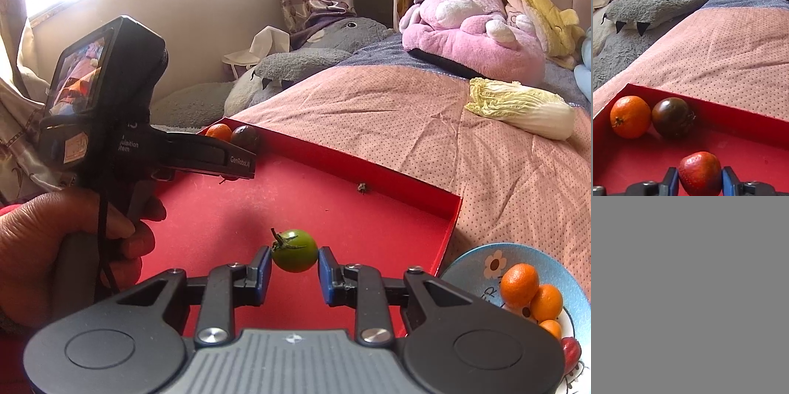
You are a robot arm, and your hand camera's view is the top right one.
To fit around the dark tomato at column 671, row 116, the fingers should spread 1.5 inches.
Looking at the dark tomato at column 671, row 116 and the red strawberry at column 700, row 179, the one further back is the dark tomato.
